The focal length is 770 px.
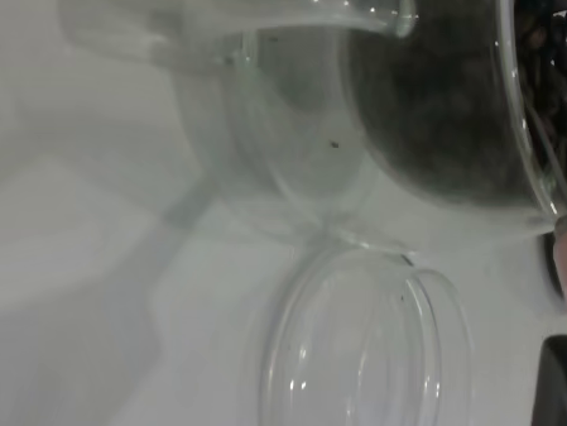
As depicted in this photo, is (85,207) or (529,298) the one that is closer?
(85,207)

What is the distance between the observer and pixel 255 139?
0.688ft

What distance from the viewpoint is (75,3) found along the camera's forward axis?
16.9 centimetres

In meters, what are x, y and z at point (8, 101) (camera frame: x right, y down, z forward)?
(-0.054, -0.022, 0.156)

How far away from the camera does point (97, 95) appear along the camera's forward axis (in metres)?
0.172

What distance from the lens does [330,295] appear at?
0.764 feet

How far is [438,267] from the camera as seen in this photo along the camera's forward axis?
288 mm

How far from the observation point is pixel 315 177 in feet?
0.751

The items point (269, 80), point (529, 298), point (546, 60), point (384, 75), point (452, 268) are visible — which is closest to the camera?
point (384, 75)

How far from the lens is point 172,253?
18.7cm

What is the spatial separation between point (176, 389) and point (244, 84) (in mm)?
81

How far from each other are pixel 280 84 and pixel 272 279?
0.055 meters

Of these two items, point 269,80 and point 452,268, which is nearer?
point 269,80

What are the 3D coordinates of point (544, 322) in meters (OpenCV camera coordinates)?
(0.127, 0.053, 0.370)

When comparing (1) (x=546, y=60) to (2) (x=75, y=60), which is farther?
(1) (x=546, y=60)

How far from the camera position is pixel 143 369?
0.180 m

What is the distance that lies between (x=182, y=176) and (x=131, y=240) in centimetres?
2.2

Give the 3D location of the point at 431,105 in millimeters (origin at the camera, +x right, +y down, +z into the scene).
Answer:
(31, -22, 160)

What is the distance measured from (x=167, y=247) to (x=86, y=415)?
1.65 inches

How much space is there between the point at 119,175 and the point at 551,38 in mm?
112

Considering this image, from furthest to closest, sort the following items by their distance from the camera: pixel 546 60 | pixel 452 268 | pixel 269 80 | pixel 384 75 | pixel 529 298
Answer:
pixel 529 298, pixel 452 268, pixel 269 80, pixel 546 60, pixel 384 75

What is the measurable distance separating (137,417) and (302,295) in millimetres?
63

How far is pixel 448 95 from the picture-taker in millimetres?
155
